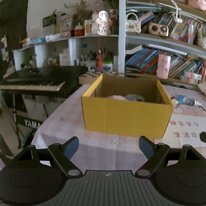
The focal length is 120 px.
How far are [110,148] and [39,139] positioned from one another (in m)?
0.252

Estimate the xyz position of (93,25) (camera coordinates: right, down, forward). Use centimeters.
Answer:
(-6.7, -48.4, 62.2)

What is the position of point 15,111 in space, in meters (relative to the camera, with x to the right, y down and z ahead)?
(-0.964, 0.082, 1.029)

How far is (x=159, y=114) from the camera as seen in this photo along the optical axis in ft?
0.879

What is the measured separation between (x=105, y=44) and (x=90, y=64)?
224 millimetres

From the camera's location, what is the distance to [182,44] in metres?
0.586

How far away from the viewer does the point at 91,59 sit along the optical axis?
0.934 metres

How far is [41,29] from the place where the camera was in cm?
95.9

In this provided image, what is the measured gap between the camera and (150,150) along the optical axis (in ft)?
0.319

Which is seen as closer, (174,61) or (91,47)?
(174,61)

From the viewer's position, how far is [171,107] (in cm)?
25.3

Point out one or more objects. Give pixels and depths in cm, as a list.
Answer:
- black keyboard [42,79]: 75.3 cm
- yellow cardboard box [126,117]: 29.4 cm

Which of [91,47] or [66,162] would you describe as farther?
[91,47]

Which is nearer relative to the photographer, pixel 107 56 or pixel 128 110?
pixel 128 110

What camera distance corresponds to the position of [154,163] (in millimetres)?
63

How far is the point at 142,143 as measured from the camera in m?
0.120

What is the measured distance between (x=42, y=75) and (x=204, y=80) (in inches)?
51.63

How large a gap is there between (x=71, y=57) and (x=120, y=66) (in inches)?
16.32
